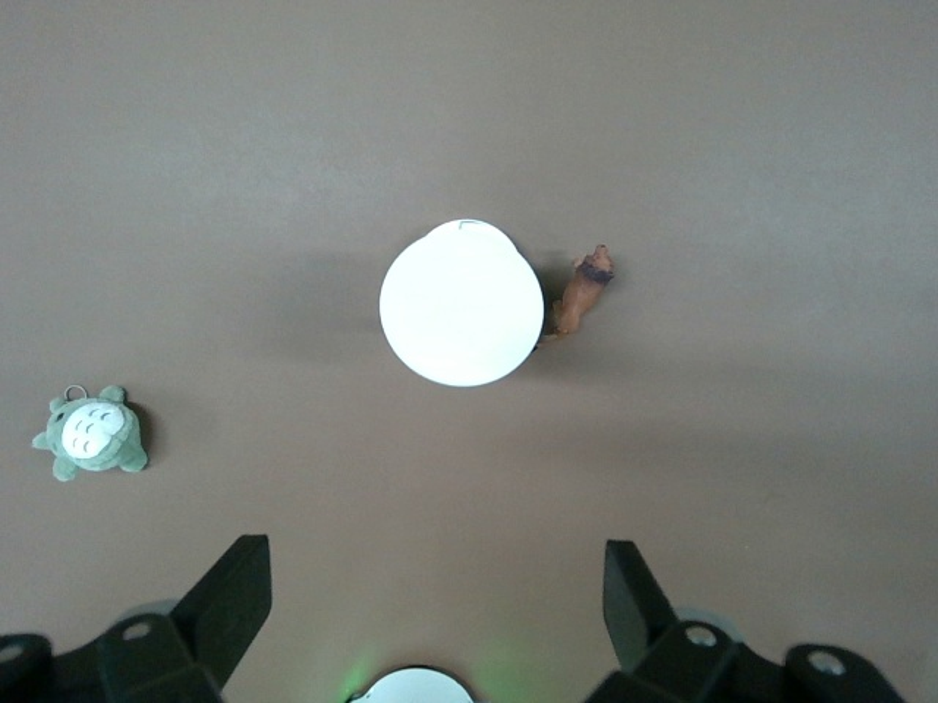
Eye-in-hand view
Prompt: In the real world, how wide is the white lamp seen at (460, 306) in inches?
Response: Roughly 4.6 inches.

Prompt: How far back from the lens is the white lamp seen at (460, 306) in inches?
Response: Roughly 15.9 inches.

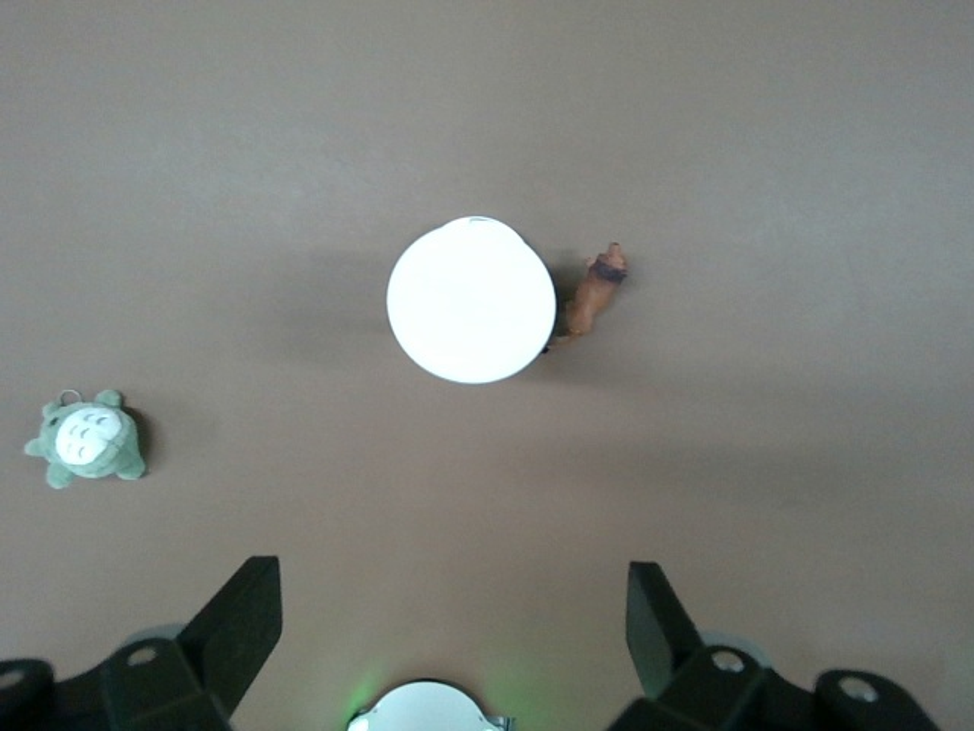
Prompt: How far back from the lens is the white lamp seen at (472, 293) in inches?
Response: Roughly 16.1 inches.

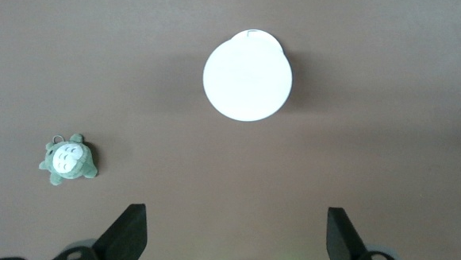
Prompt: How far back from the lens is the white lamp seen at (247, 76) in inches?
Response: Roughly 16.0 inches.

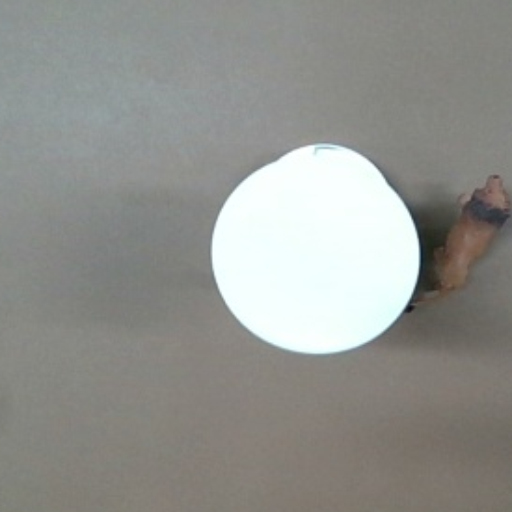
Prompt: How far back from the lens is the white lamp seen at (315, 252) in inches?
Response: Roughly 15.9 inches.

